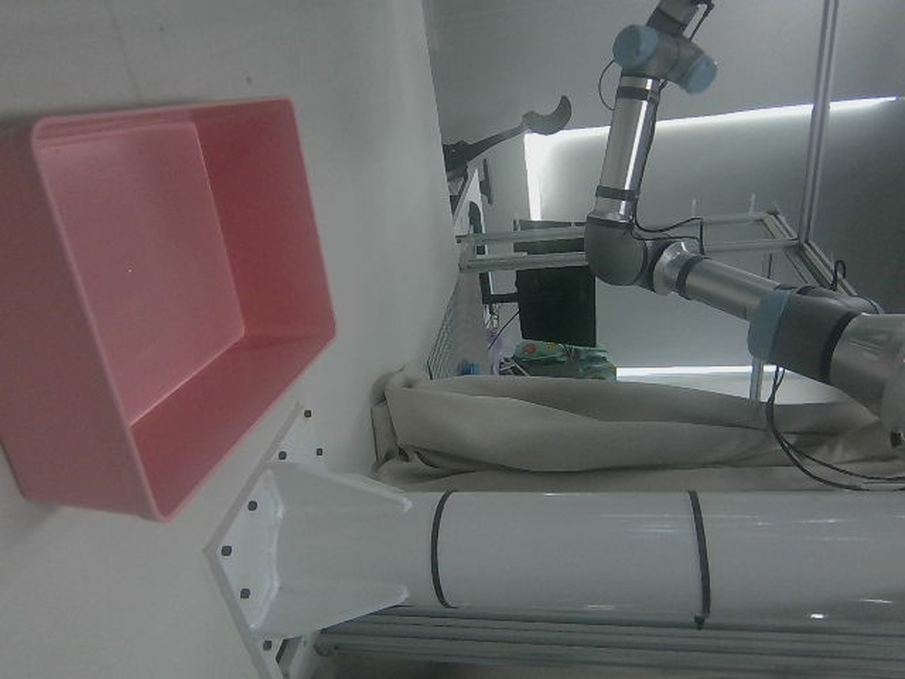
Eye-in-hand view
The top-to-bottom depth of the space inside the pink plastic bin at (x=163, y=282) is 9.9cm.
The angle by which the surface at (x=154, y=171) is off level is 0°.
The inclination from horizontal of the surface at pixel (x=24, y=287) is 85°.
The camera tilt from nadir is 78°.
